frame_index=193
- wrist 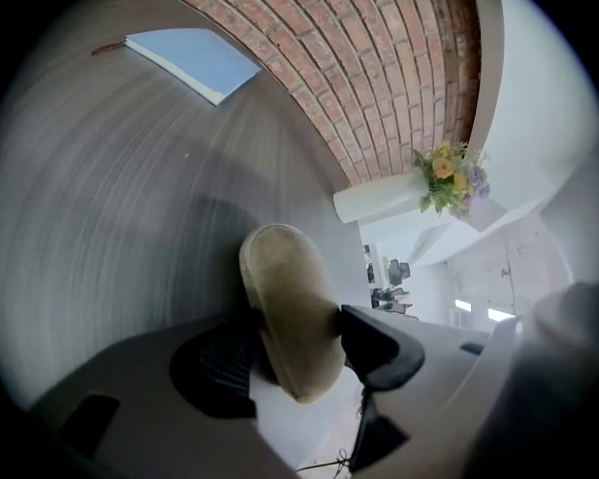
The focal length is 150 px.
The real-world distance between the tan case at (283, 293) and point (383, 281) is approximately 142.0 cm.
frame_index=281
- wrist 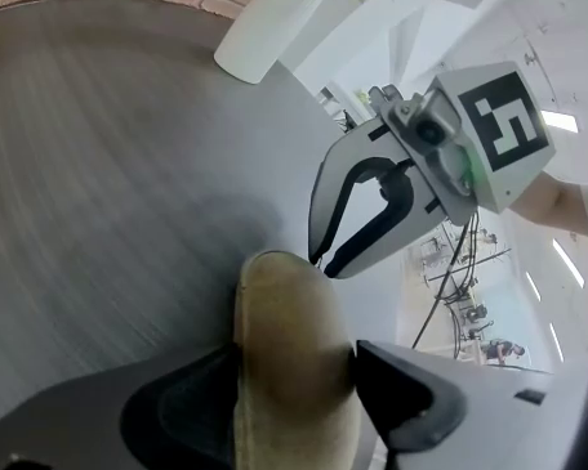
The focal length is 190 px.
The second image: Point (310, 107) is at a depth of 41.6 cm.
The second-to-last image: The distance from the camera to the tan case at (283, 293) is 8.7 cm.
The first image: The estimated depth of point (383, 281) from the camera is 121.8 cm.
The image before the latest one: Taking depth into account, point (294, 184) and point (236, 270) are 16.3 cm apart.
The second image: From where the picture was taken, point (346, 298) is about 21.5 cm away.
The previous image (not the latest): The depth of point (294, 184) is 22.1 cm.
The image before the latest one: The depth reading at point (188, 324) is 6.8 cm.
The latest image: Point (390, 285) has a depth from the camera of 31.6 cm.
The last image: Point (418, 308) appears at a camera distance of 301.3 cm.
